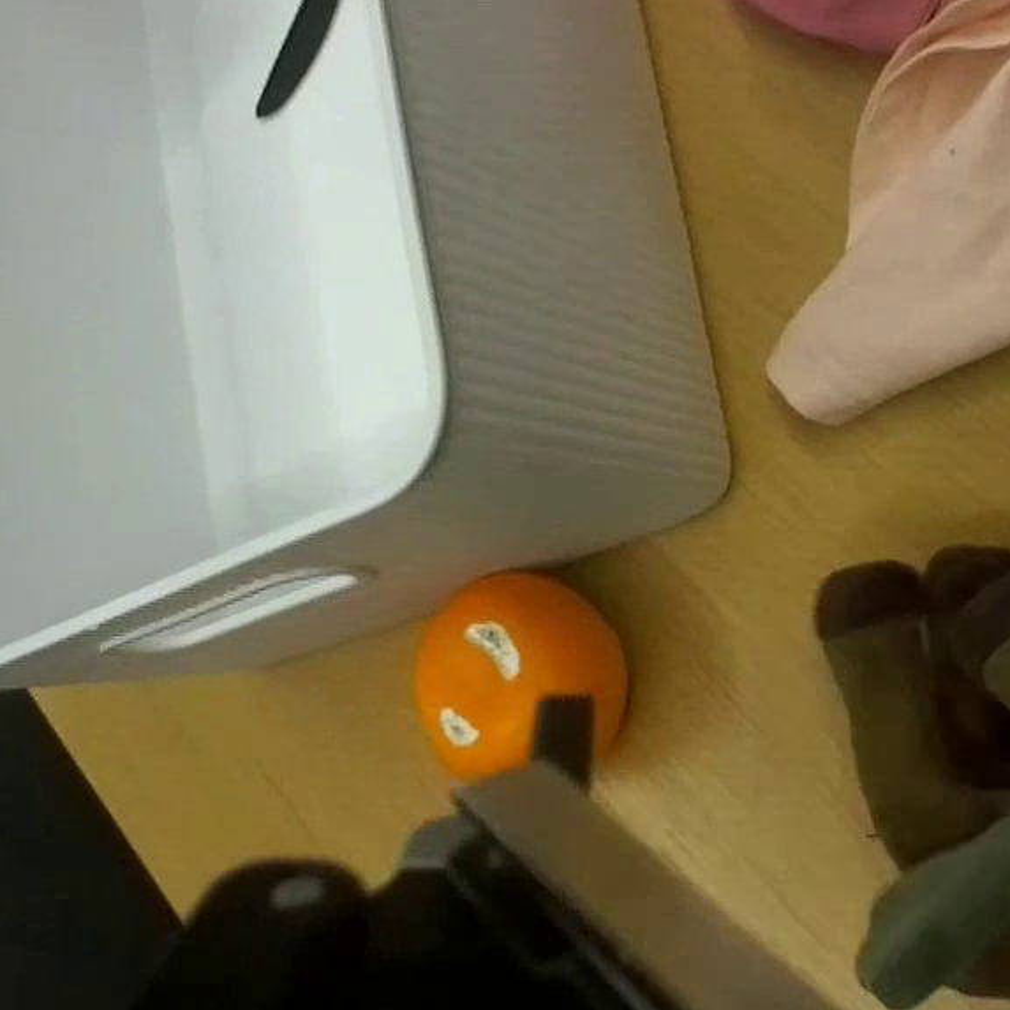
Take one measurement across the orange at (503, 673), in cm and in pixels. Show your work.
Real size ≈ 7.3 cm
Edge pixels: (415, 691), (621, 651)
Apparent size = √((621 - 415)² + (691 - 651)²) = 210 px
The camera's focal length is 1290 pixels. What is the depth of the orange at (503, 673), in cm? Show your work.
Distance = focal length · real size / apparent size = 1290 · 7.3 / 210 = 44.8 cm
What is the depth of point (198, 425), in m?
0.60
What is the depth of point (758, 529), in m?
0.45
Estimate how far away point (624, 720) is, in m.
0.48
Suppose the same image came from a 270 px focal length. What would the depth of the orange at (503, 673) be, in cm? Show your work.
Distance = focal length · real size / apparent size = 270 · 7.3 / 210 = 9.4 cm
